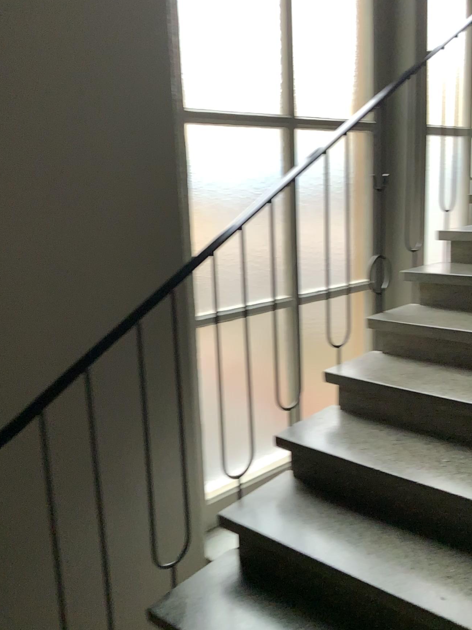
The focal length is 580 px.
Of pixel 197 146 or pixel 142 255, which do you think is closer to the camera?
pixel 142 255

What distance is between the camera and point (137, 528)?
2.08 m

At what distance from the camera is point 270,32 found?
8.42 ft

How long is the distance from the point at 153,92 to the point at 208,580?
5.16 ft

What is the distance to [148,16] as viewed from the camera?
6.11 feet

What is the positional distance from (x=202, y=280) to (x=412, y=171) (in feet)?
4.47

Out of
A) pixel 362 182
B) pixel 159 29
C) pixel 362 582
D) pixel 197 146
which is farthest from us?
pixel 362 182

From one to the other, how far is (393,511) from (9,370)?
1263 millimetres

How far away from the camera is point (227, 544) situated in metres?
2.06

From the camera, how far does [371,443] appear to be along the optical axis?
2.01 meters

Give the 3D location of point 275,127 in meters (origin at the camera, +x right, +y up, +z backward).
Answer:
(0.18, 0.84, -2.59)

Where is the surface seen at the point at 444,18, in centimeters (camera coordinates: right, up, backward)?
(131, 186, -359)

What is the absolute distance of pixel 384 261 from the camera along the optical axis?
130 inches

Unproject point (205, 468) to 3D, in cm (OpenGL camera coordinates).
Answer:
(-13, -65, -247)

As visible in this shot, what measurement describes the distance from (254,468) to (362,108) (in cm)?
185

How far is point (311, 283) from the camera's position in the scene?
305 centimetres

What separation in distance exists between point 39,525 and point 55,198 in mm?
1027

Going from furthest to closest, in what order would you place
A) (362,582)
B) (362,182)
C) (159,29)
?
(362,182)
(159,29)
(362,582)

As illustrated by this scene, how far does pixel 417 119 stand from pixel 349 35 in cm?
58

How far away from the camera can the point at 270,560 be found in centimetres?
182

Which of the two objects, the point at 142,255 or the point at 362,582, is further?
the point at 142,255

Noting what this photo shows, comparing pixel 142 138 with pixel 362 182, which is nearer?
pixel 142 138

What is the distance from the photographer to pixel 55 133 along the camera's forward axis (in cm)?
172
